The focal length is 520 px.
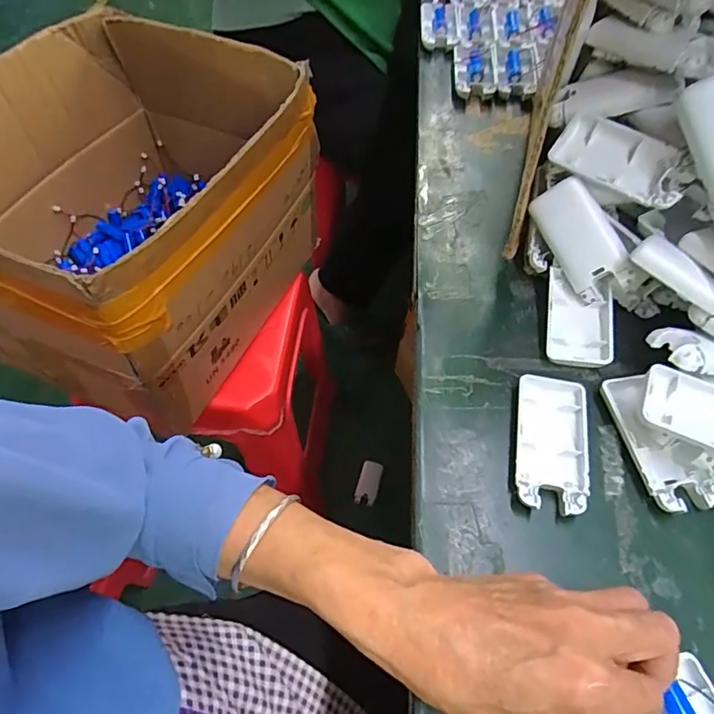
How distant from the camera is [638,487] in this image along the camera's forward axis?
33.9cm

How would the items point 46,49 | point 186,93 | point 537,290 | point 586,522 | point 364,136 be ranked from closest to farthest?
1. point 586,522
2. point 537,290
3. point 46,49
4. point 186,93
5. point 364,136

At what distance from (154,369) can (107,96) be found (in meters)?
0.421

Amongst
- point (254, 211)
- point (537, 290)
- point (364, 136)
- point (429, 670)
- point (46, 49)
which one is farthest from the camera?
point (364, 136)

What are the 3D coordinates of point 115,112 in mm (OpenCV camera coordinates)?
(-328, -333, 704)

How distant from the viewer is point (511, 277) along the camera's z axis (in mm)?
431

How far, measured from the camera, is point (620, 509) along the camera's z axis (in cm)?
33.1

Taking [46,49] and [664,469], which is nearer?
[664,469]

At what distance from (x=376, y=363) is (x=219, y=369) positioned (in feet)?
2.025

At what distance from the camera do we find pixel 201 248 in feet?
1.578

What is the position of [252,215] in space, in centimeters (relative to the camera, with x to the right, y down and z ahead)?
(-10.8, -14.7, 53.7)

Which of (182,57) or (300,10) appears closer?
(182,57)

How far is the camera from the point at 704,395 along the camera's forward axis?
13.09 inches

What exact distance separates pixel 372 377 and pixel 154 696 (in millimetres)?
945

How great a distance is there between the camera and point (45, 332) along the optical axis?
503mm

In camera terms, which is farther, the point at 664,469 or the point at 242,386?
the point at 242,386

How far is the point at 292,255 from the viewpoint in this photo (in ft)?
2.272

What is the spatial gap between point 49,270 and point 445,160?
0.359 m

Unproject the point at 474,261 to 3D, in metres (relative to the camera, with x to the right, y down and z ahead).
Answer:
(0.100, -0.081, 0.439)

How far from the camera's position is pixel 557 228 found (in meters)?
0.390

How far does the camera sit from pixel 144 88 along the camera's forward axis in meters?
0.703

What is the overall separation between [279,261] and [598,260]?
398mm

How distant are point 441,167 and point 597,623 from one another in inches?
15.66
